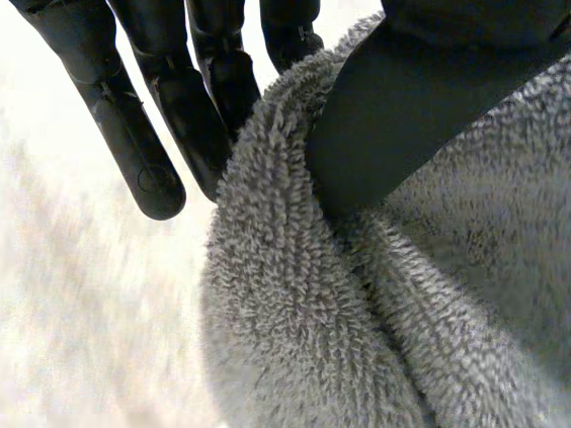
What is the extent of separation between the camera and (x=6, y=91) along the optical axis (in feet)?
1.842

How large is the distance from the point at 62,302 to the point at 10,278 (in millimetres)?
76

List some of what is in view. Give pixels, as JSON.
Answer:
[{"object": "towel", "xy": [354, 345]}]

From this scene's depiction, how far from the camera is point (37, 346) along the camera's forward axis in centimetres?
55.0

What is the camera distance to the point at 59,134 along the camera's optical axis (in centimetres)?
60.4

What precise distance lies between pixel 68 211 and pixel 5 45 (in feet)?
0.861

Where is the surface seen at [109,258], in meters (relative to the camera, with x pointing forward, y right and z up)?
(0.630, -0.282, -0.072)

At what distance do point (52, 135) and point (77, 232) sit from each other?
0.155 metres

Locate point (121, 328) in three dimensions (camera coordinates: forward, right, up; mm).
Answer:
(626, -260, -182)

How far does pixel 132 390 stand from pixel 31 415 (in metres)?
0.136

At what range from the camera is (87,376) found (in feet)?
1.916

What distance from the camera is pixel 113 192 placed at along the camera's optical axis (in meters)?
0.650

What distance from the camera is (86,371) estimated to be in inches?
22.99

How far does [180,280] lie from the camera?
2.302ft

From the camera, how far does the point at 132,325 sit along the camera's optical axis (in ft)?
2.087
